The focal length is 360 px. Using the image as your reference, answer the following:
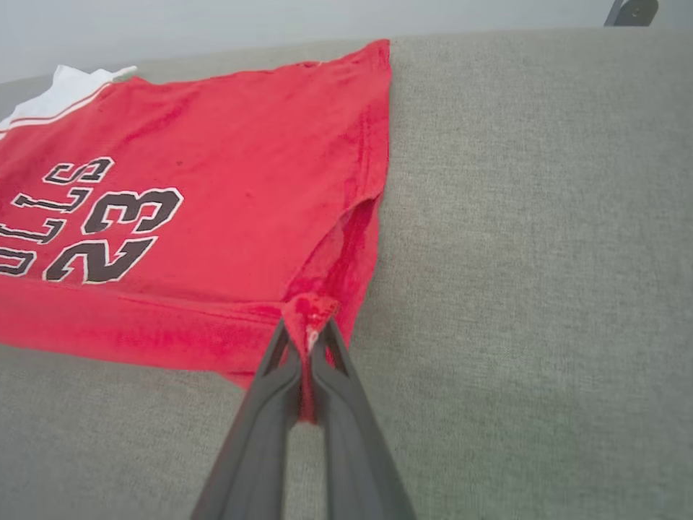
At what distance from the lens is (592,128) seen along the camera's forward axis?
24.4 centimetres

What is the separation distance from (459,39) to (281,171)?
0.197 m

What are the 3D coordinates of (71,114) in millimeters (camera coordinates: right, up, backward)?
(-269, 144, -316)

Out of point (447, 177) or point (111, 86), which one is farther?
point (111, 86)

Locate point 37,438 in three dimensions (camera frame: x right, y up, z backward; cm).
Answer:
(-19.8, -11.5, -20.3)

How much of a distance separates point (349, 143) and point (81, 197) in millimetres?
215

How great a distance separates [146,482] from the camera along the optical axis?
185 mm

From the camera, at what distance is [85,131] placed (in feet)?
0.974

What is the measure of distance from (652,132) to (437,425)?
223 millimetres

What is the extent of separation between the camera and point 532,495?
16.3 centimetres

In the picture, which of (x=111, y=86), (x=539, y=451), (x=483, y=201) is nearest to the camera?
(x=539, y=451)

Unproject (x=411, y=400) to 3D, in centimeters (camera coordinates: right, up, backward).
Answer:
(3.2, -7.1, -18.5)

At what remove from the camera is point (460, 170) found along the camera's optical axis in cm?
23.7

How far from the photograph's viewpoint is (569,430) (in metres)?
0.171

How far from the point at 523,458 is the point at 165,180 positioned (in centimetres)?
27.7

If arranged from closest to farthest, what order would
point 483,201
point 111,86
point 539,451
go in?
point 539,451 < point 483,201 < point 111,86

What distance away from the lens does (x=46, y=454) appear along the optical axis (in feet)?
0.651

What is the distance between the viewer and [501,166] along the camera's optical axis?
9.26 inches

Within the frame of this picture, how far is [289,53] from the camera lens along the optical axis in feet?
1.124

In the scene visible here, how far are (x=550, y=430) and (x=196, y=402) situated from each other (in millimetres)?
180

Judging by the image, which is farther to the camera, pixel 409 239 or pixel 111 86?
pixel 111 86

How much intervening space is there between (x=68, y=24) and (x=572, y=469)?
2.700 ft
